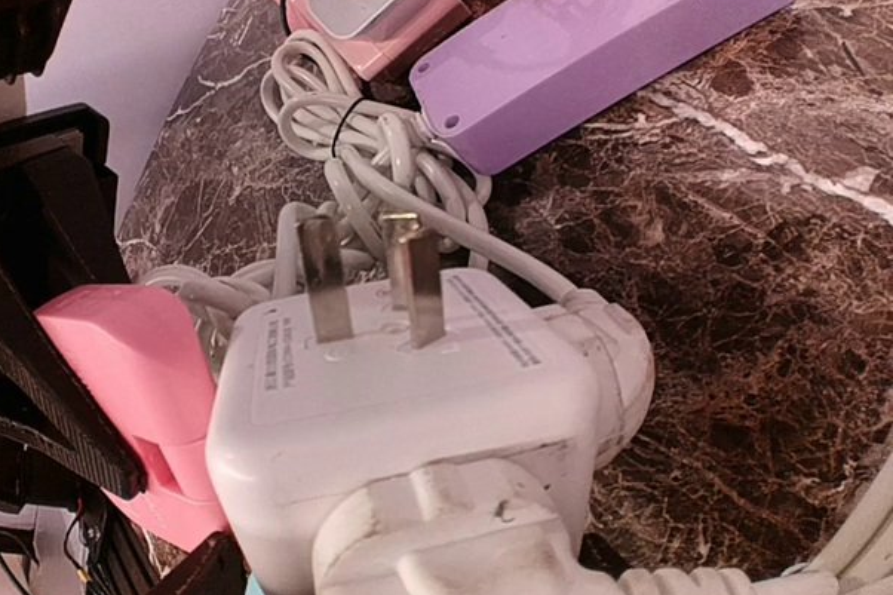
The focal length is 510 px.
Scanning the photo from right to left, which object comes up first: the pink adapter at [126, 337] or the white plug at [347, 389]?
the white plug
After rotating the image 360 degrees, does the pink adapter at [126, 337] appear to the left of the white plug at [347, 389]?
yes
